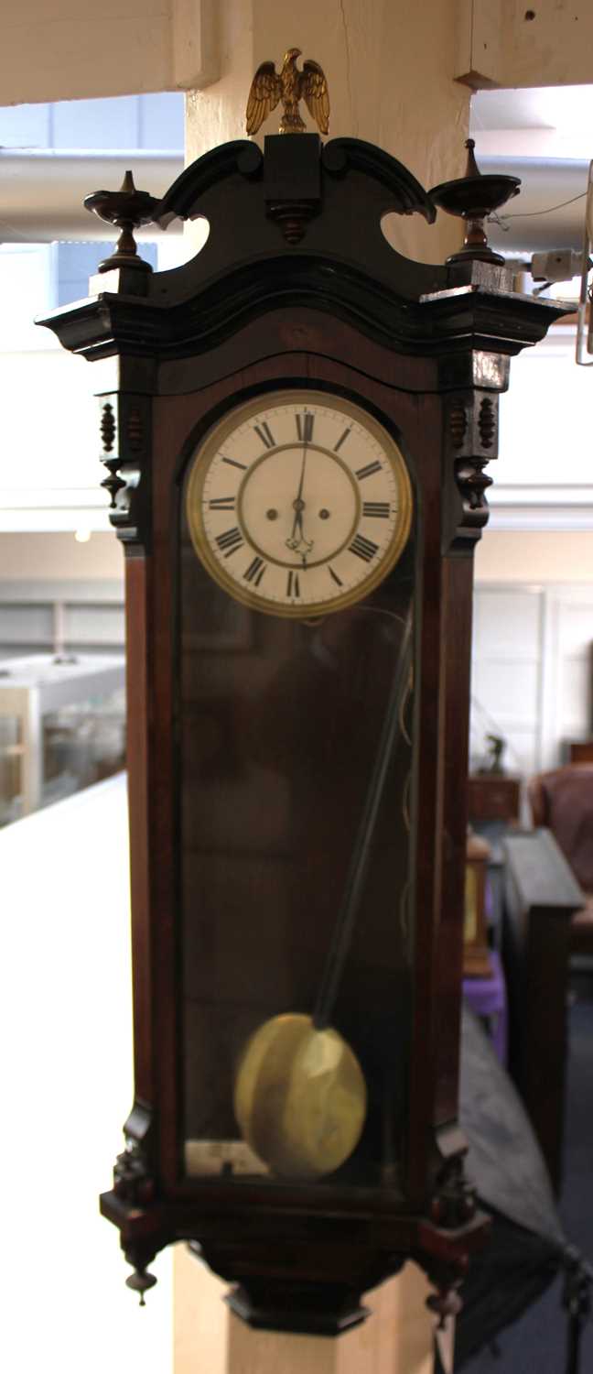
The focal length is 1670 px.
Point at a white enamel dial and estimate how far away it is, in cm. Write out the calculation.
Position in the image: (299, 503)
Edge pixels: (280, 613), (316, 393)
Size in pixels = sqrt((316 - 280)^2 + (613 - 393)^2) = 223 px
Actual size: about 19.4 cm
Distance from the camera = focal length * actual size / size in pixels = 1670 * 19.4 / 223 = 145.3 cm
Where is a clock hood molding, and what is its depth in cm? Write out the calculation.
Position in the image: (298, 263)
Edge pixels: (38, 321), (566, 308)
Size in pixels = sqrt((566 - 38)^2 + (321 - 308)^2) = 528 px
Actual size: about 44.3 cm
Distance from the camera = focal length * actual size / size in pixels = 1670 * 44.3 / 528 = 140.1 cm
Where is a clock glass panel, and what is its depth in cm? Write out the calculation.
Position in the image: (296, 793)
Edge pixels: (296, 392), (296, 1178)
Size in pixels = 1178 - 392 = 786 px
Actual size: about 70.5 cm
Distance from the camera = focal length * actual size / size in pixels = 1670 * 70.5 / 786 = 149.8 cm
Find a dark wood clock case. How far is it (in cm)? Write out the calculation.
Position in the image: (298, 720)
Edge pixels: (298, 1322), (307, 135)
Size in pixels = sqrt((307 - 298)^2 + (1322 - 135)^2) = 1187 px
Actual size: about 105.3 cm
Distance from the camera = focal length * actual size / size in pixels = 1670 * 105.3 / 1187 = 148.1 cm
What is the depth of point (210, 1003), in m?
1.531
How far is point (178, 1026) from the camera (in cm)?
152.3
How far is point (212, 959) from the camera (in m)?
1.529
